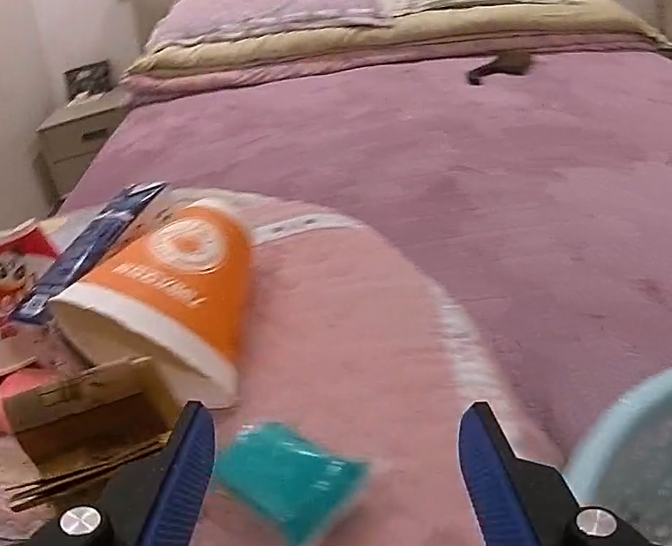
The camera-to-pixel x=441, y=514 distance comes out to 20 centimetres.
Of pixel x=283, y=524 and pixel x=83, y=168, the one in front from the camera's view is pixel x=283, y=524.
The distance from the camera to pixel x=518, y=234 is 69 centimetres.
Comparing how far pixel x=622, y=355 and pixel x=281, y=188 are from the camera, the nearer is pixel x=622, y=355.
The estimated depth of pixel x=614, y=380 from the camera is 47 centimetres.
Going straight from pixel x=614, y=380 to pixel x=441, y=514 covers 35 centimetres.
